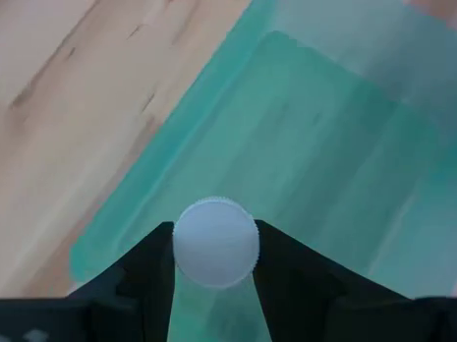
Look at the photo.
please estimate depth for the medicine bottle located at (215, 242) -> I'd say 9.1 cm.
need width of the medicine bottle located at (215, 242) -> The medicine bottle located at (215, 242): about 2.4 cm.
